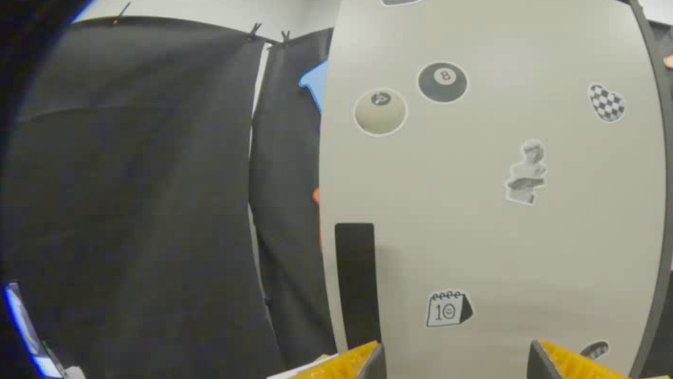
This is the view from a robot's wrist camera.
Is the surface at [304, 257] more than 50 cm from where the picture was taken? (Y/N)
Y
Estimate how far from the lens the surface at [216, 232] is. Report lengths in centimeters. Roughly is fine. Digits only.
96
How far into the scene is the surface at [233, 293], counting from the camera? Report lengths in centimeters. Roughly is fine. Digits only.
94
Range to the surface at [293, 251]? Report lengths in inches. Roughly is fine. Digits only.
39
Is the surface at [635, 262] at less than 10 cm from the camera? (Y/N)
N
